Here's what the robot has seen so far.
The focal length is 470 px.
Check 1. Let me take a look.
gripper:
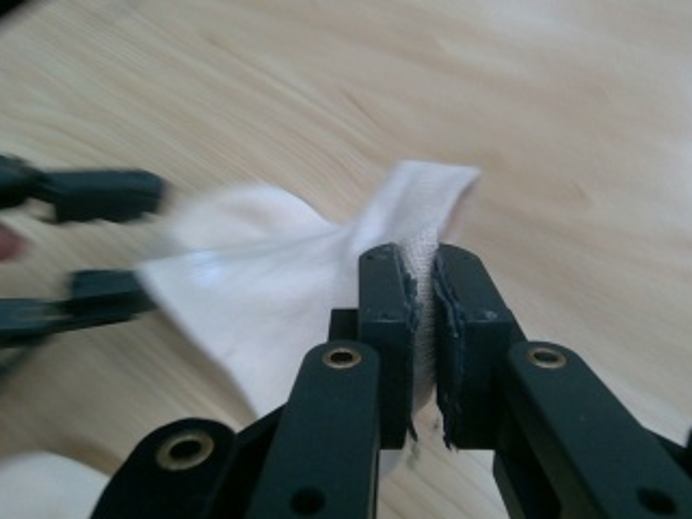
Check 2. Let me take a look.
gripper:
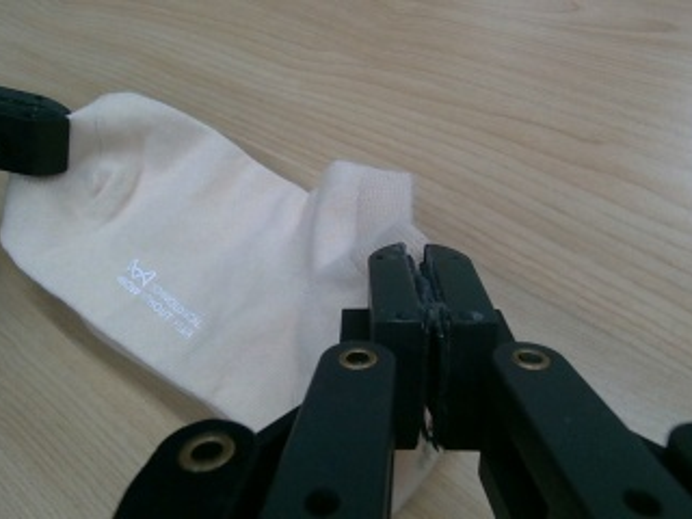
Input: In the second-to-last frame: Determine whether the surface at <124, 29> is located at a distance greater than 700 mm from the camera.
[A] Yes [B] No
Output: B
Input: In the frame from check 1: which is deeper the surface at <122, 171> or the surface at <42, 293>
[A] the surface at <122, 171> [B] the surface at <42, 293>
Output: B
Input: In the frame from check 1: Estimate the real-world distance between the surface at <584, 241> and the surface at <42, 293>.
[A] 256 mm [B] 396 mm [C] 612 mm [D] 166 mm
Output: A
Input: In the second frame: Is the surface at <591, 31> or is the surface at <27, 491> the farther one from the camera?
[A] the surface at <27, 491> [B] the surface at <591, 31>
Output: B
